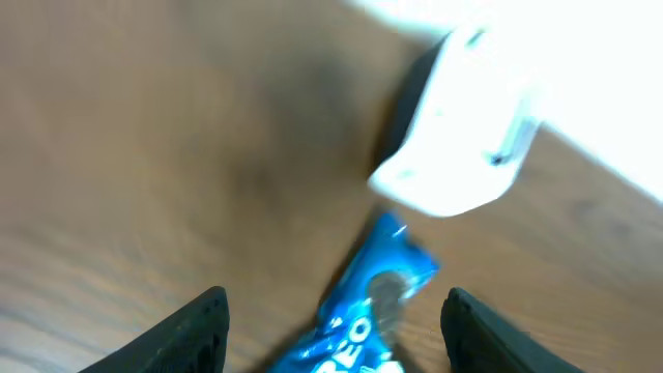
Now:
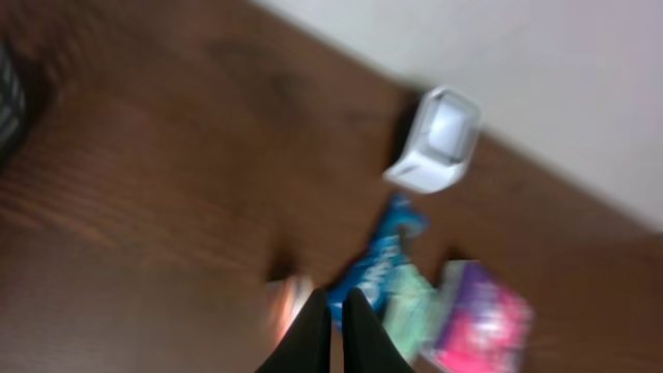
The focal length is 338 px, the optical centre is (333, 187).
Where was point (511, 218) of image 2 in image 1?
[571, 259]
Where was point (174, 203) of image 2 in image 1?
out of view
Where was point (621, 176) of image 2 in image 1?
out of view
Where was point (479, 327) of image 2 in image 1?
out of view
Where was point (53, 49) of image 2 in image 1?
out of view
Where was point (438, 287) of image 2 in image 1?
out of view
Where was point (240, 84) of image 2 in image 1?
out of view
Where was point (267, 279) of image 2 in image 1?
out of view
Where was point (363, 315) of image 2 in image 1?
on the gripper
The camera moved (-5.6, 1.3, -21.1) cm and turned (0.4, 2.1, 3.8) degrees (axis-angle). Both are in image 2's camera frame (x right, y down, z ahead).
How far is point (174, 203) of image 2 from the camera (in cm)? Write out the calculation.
Match in image 1: out of view, so can't triangulate
Depth by eye: about 35.4 cm
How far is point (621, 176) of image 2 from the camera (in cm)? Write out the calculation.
Match in image 1: out of view, so can't triangulate
Depth by eye: about 62.1 cm
